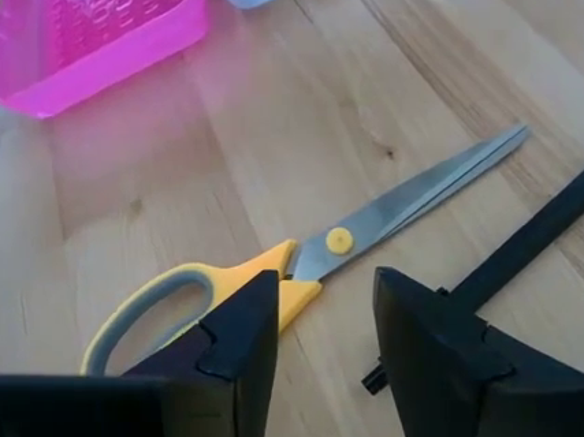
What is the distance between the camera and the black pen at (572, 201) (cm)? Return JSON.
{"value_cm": 15.4}
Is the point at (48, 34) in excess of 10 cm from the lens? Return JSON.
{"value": true}
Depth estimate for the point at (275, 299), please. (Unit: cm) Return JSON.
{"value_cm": 9.1}
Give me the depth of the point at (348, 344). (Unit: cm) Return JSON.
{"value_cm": 16.1}
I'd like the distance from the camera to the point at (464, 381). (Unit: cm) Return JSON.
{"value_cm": 6.3}
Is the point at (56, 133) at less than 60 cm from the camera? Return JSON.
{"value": true}
